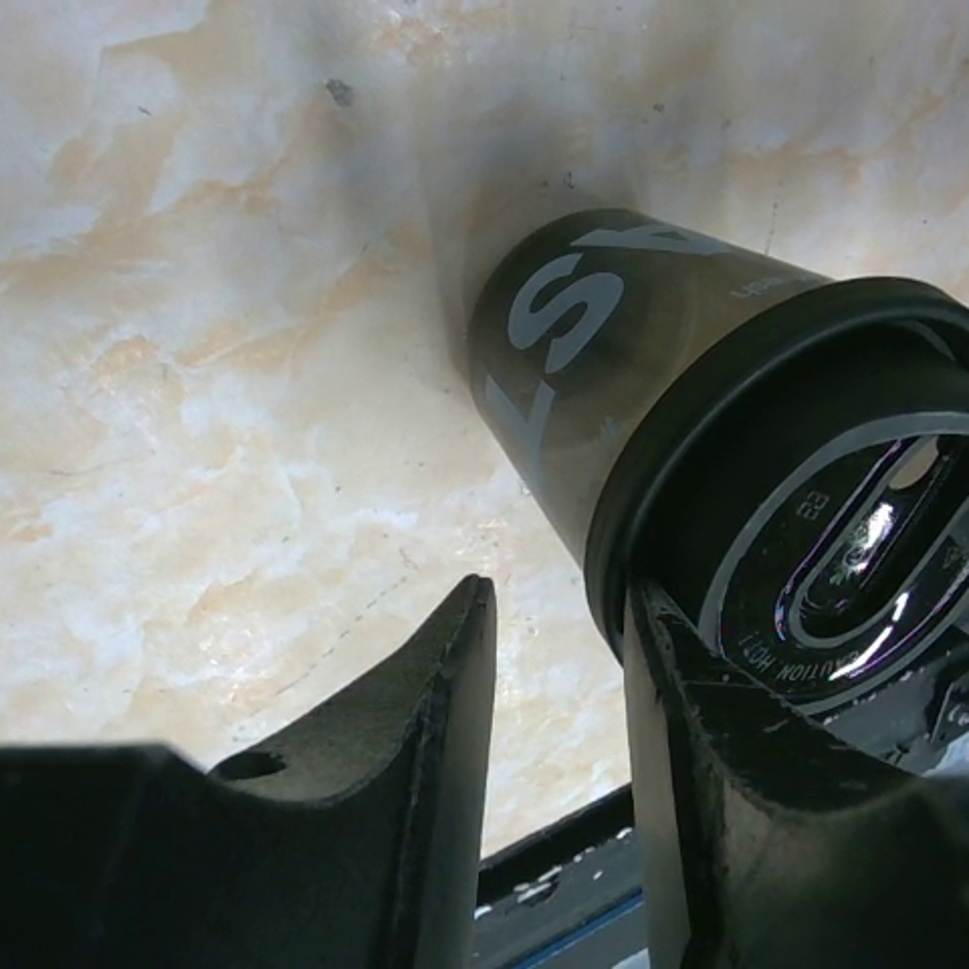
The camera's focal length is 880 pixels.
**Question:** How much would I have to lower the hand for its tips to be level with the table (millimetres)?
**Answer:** 88

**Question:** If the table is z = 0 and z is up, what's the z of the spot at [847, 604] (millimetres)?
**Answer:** 108

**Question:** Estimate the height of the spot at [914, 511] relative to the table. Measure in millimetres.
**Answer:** 108

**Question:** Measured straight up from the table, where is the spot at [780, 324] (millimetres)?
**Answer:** 91

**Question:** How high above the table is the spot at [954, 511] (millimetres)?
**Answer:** 113

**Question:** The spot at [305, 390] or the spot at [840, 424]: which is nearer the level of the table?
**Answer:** spot at [305, 390]

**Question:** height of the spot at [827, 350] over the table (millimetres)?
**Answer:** 96

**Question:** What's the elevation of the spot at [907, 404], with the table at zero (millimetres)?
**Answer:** 110

